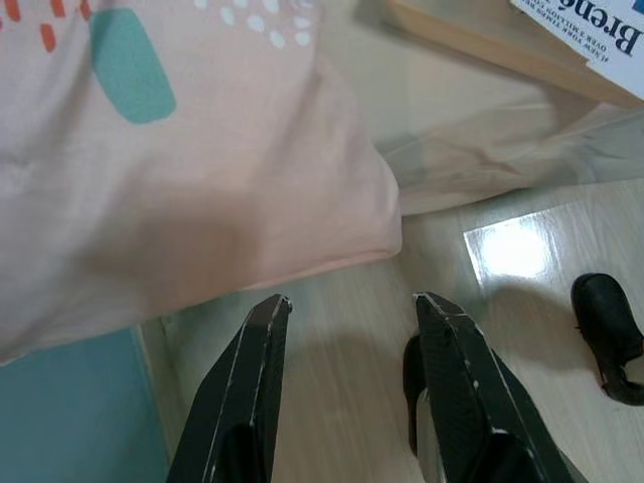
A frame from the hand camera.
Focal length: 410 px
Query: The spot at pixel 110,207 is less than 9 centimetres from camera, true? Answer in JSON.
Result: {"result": false}
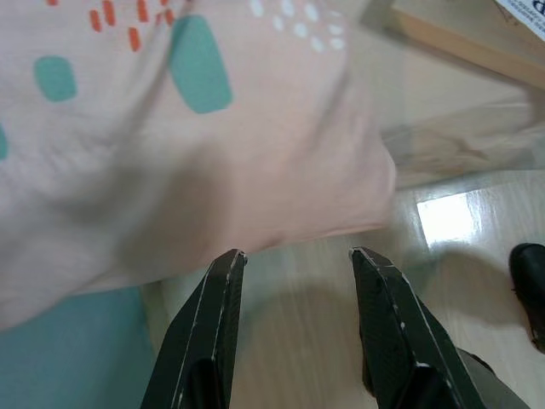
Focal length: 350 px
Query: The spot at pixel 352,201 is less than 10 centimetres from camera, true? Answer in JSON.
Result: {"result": false}
